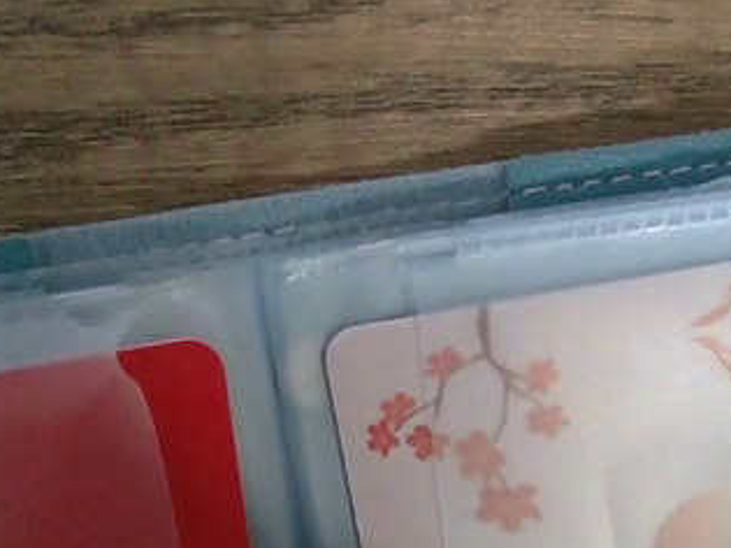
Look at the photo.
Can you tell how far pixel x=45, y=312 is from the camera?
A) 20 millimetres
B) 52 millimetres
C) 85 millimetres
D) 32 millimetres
C
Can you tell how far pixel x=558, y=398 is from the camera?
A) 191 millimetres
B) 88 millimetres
B
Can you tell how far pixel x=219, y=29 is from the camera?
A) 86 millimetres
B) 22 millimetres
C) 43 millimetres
A
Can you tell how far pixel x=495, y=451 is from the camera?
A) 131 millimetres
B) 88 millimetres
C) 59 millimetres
B
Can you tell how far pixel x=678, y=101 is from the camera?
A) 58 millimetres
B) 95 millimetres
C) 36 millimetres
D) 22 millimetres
B
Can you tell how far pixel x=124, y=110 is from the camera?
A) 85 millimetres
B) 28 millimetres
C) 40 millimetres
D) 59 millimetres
A
